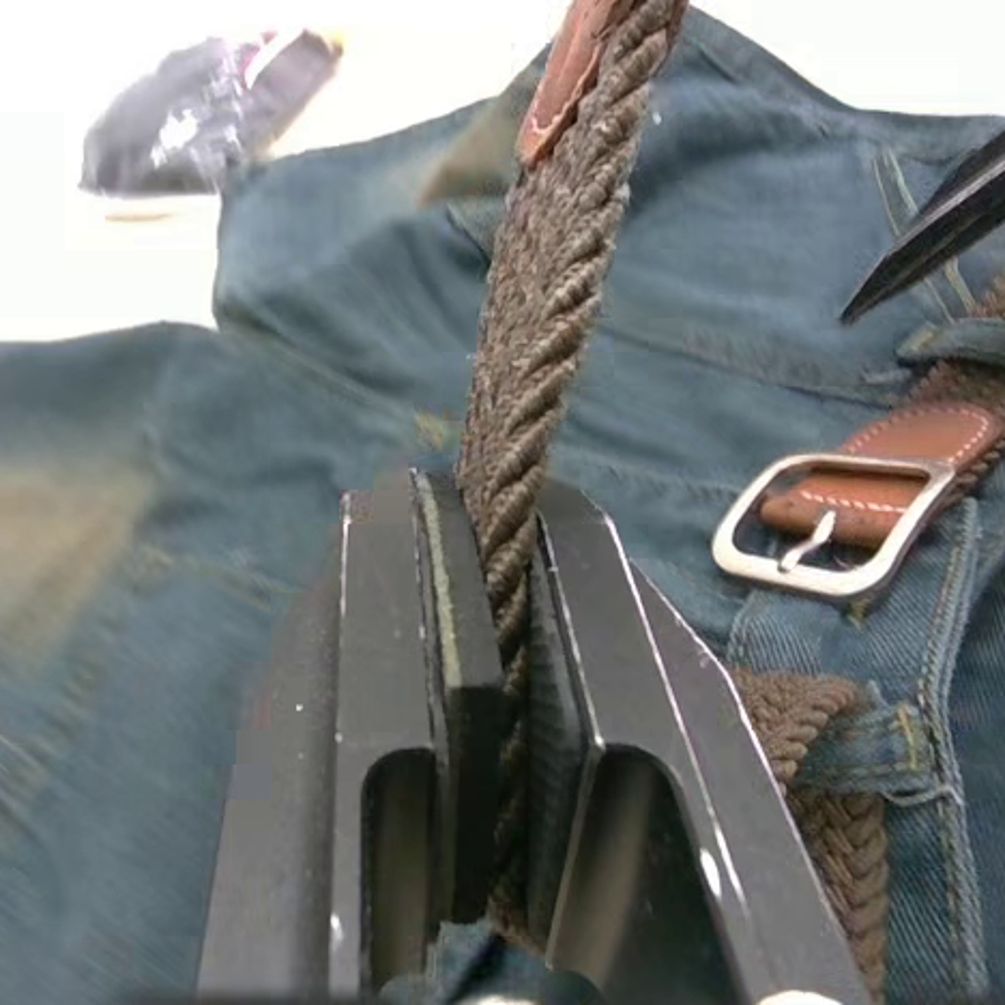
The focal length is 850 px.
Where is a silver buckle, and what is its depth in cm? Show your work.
Pixel: (787, 570)
Opposite edges: (724, 518), (921, 532)
Apparent size = √((921 - 724)² + (532 - 518)²) = 197 px
Physical size ≈ 4.5 cm
Distance from the camera = focal length · physical size / apparent size = 850 · 4.5 / 197 = 19.4 cm
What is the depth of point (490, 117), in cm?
38.8
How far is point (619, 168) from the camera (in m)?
0.077
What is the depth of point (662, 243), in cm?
33.2
